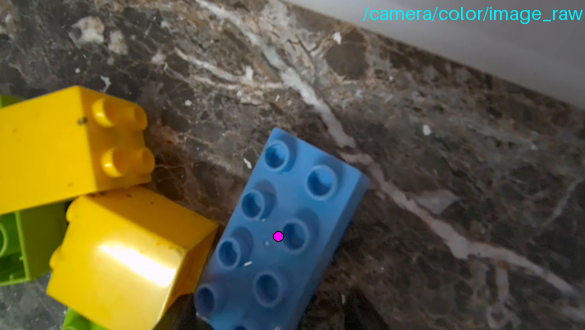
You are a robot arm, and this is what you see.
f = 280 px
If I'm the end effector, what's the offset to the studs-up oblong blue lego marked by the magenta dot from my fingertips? right by 0.2 inches, then up by 1.0 inches, then forward by 0.2 inches
